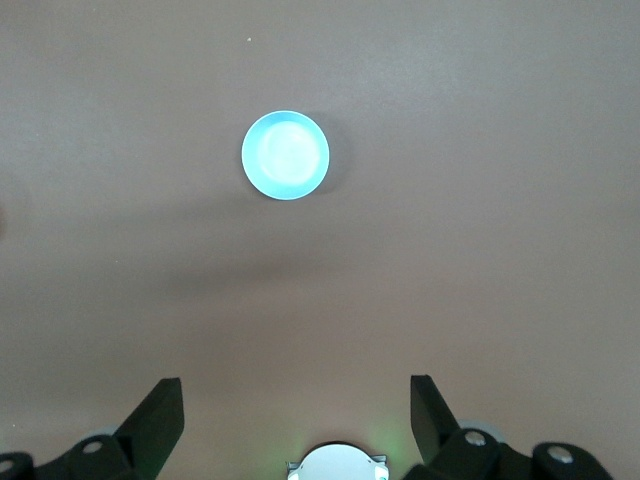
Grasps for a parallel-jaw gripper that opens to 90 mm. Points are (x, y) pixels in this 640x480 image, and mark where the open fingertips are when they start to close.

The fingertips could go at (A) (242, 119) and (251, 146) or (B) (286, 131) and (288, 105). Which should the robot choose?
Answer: B

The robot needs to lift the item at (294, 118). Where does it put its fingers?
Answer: [[267, 108], [278, 134]]

